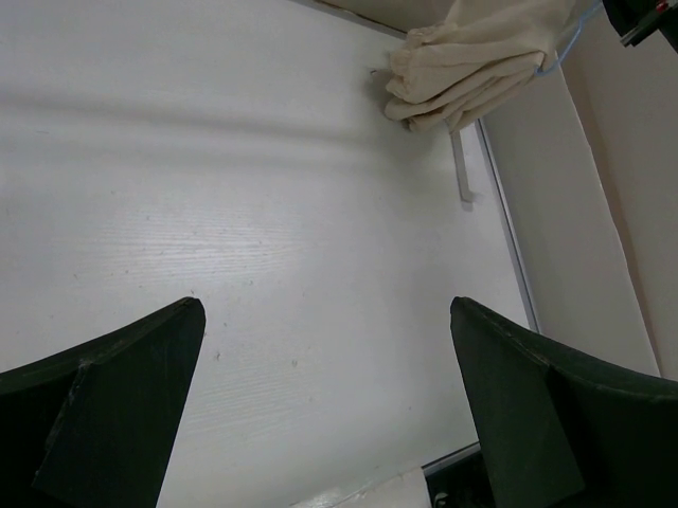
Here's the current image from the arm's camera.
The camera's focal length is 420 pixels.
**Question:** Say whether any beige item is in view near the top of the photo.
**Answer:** Yes, there is.

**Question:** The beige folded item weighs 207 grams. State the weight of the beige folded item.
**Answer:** 207 grams

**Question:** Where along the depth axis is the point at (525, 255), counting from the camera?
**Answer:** 820 millimeters

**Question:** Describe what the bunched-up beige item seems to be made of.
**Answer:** It seems to be made of soft fabric.

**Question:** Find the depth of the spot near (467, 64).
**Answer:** 550 millimeters

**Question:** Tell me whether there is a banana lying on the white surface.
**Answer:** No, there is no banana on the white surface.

